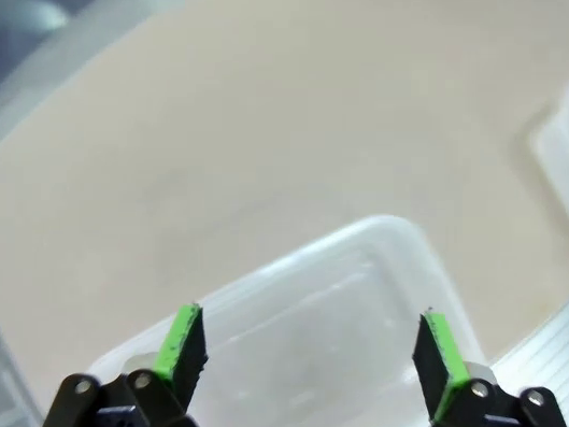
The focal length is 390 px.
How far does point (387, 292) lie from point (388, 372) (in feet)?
0.287

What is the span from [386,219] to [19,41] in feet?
5.995

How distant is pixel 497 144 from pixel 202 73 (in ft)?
1.148

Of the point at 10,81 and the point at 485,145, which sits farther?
the point at 10,81

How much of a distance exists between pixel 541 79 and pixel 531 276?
246 millimetres

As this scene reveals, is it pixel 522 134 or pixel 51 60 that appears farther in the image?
pixel 51 60

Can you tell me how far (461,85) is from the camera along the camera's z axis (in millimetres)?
403

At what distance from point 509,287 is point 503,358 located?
81mm

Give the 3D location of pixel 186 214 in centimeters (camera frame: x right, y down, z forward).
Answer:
(-10.6, 0.1, 41.5)

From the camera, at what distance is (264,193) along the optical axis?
1.345 ft

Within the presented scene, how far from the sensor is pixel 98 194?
0.428 meters

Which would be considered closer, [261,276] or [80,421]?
[80,421]

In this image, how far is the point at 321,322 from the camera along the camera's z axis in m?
0.390

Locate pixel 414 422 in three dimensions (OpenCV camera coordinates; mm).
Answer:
(143, 229, 370)

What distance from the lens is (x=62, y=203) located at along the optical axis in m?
0.432

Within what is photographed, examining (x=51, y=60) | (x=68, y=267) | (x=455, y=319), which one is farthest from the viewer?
(x=51, y=60)

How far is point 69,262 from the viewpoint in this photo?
0.422m

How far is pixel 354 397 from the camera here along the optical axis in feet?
1.242

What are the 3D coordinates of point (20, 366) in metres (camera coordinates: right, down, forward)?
(-0.358, 0.204, 0.414)

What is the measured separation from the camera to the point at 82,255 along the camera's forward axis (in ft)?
1.384

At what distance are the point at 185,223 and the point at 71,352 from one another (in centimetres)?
22.2

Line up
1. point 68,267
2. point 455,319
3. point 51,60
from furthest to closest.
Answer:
point 51,60 > point 68,267 > point 455,319

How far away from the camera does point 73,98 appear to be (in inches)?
17.66
